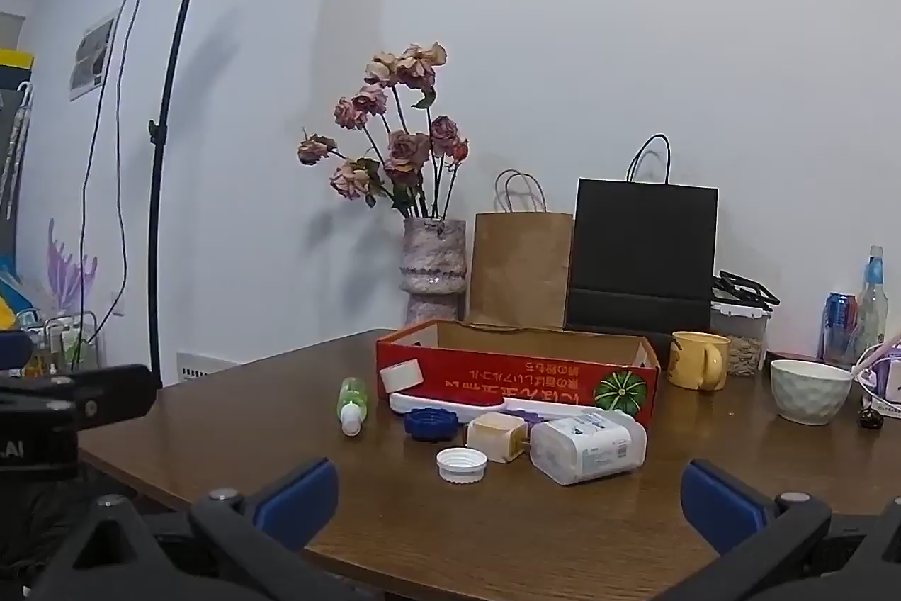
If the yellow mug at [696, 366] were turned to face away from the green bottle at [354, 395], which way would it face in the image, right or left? right
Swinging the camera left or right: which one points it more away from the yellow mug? left
